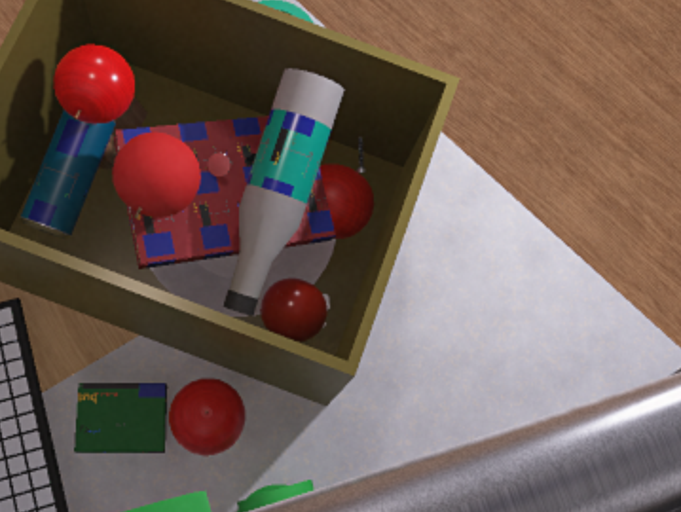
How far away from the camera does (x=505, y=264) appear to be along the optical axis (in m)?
1.062

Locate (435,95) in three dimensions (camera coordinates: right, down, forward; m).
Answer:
(0.091, -0.155, 0.897)

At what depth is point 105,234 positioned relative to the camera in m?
1.010

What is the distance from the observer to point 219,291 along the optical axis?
99.7cm

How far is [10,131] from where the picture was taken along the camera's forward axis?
0.895 metres

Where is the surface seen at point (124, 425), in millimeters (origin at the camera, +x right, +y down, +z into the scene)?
(-219, 172, 934)

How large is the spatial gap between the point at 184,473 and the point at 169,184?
1.063 feet

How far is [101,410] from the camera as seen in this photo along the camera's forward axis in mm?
936

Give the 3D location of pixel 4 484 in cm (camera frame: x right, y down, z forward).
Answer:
(-33.4, 22.7, 91.5)

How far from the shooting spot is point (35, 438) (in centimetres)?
93.0

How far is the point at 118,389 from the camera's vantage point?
943mm

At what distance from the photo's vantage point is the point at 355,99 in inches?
37.78

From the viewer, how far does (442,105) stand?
861 millimetres
